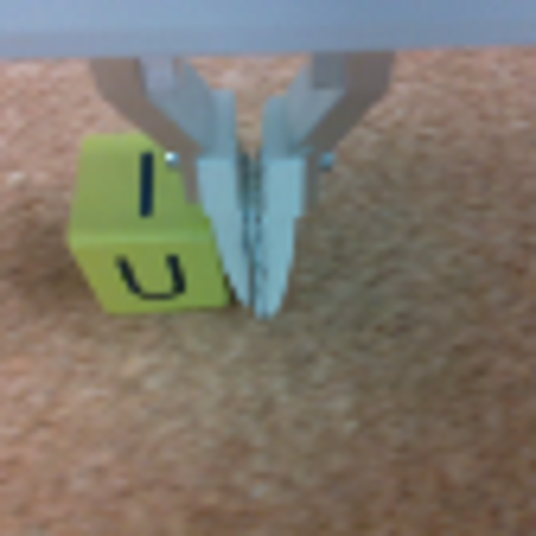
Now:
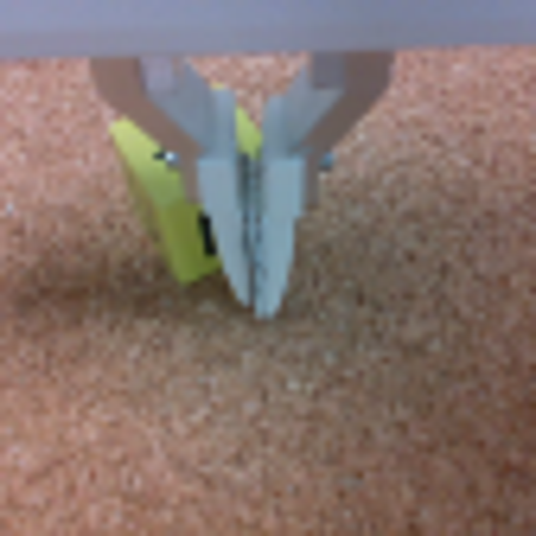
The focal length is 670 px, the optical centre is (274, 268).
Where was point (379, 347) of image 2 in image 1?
[89, 385]
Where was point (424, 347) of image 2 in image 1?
[136, 383]
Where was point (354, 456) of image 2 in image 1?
[34, 507]
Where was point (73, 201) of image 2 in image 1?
out of view
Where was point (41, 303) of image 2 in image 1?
out of view
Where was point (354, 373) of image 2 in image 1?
[55, 414]
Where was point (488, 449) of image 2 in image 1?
[176, 493]
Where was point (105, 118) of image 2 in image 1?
out of view
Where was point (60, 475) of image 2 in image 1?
out of view
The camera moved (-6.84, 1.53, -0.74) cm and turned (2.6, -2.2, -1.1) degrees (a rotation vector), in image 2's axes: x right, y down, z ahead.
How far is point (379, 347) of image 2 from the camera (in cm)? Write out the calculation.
In image 1: (89, 385)
Lens distortion: small
With the camera's turn undone = (89, 385) rotated by (-2.6, 2.2, 1.1) degrees = (112, 412)
Shift in x = 112 − 379 = -267 px
Pixels from centre = 112 − 274 = -162 px
Depth = (focal length × move right − pixels from centre × move ahead) ÷ shift = (670 × (-6.84) − (-162) × (-0.74)) ÷ (-267) = (-4582.8 − 119.88) ÷ (-267) = -4702.68 ÷ (-267) = 17.6 cm
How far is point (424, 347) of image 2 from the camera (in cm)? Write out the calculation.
In image 1: (136, 383)
Lens distortion: small
With the camera's turn undone = (136, 383) rotated by (-2.6, 2.2, 1.1) degrees = (159, 411)
Shift in x = 159 − 424 = -265 px
Pixels from centre = 159 − 274 = -115 px
Depth = (focal length × move right − pixels from centre × move ahead) ÷ shift = (670 × (-6.84) − (-115) × (-0.74)) ÷ (-265) = (-4582.8 − 85.1) ÷ (-265) = -4667.9 ÷ (-265) = 17.6 cm
